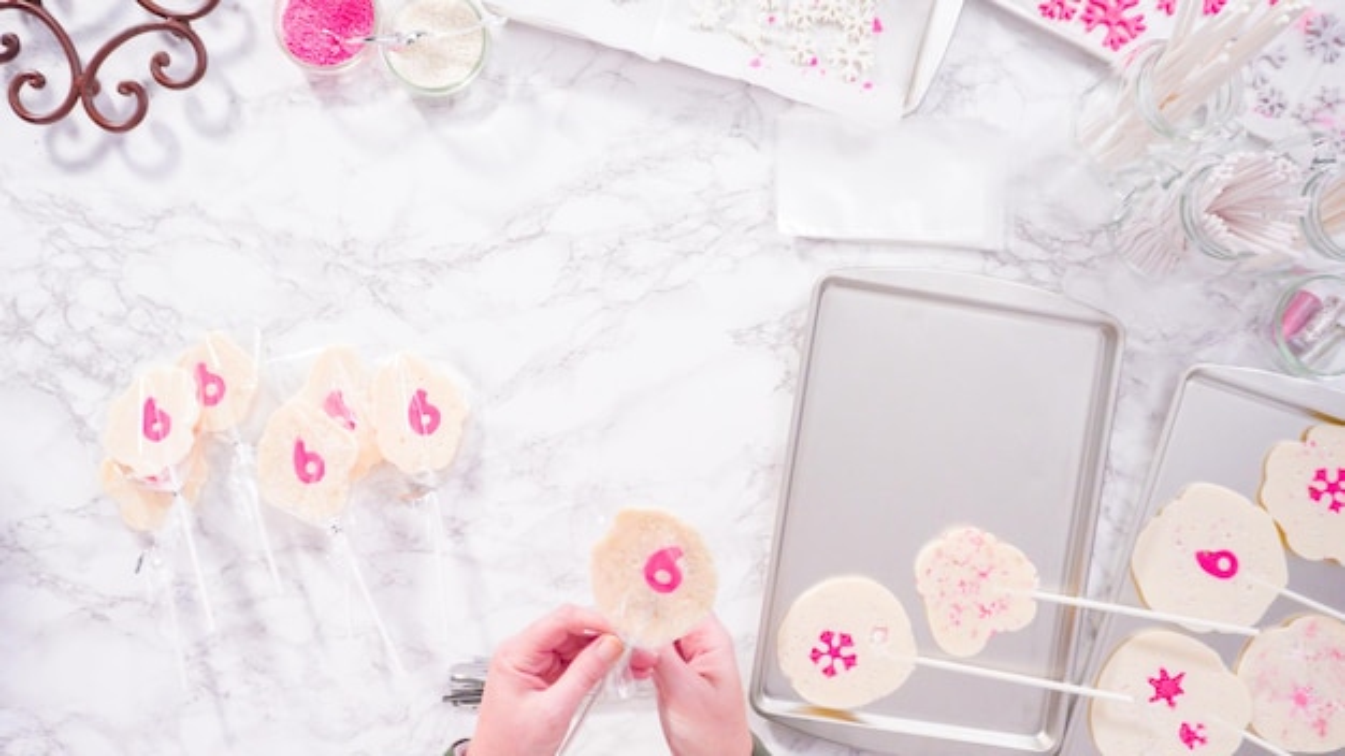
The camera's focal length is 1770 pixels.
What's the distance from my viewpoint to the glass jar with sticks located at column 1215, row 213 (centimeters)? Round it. 113
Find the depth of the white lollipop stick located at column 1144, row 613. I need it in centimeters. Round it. 119
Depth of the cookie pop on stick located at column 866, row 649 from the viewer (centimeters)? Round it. 121
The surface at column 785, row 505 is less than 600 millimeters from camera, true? no
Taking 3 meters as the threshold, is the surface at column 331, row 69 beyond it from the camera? no
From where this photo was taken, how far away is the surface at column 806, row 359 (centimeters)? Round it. 121
